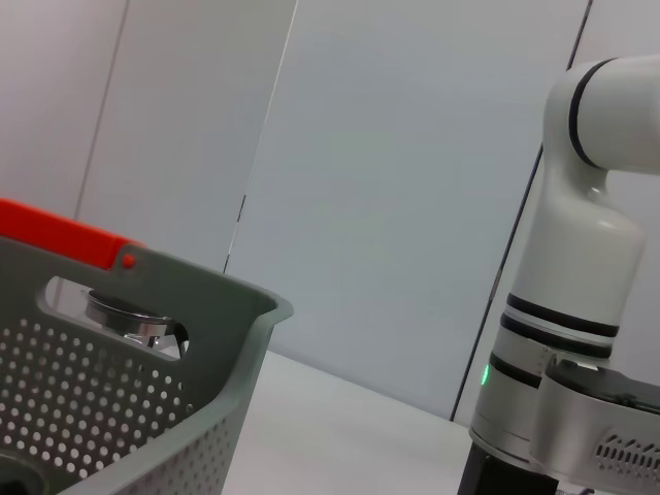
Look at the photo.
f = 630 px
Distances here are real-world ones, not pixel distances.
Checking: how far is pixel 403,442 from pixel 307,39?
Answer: 56.5cm
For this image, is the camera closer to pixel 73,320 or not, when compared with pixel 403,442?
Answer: yes
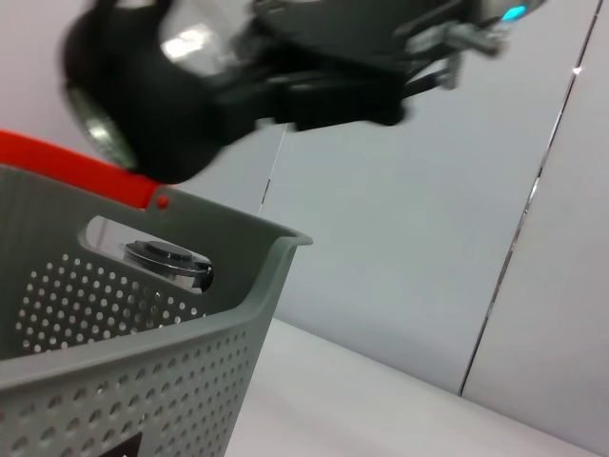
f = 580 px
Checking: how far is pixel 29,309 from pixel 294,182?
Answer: 54.8cm
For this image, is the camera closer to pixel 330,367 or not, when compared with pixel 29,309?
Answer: no
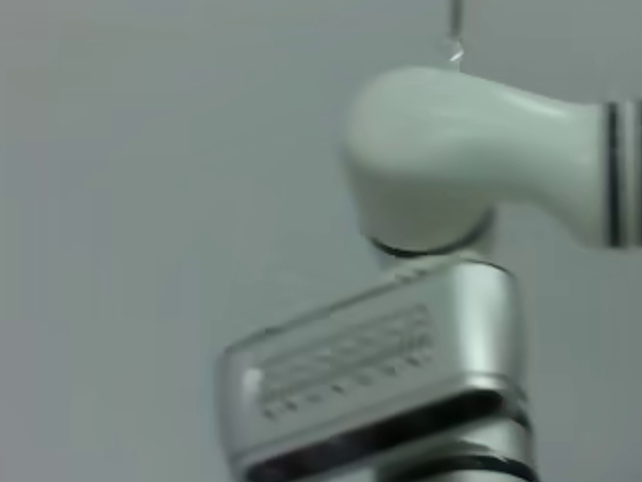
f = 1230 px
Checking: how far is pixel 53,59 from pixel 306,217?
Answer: 20.2cm
